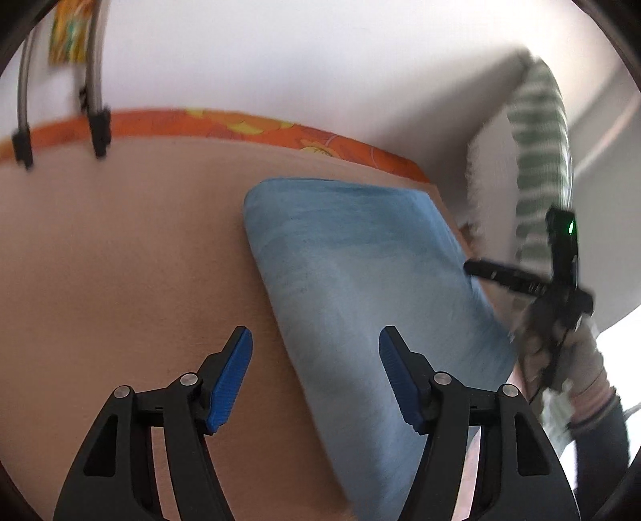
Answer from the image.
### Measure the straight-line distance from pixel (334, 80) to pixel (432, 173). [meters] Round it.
0.31 meters

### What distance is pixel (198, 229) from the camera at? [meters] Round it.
0.16 meters

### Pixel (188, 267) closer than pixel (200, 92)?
yes

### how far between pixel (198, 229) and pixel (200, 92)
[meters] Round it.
0.19 meters

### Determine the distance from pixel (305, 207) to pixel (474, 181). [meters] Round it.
0.36 meters

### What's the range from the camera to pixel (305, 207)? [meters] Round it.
0.17 meters

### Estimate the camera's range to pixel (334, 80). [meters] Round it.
0.25 meters

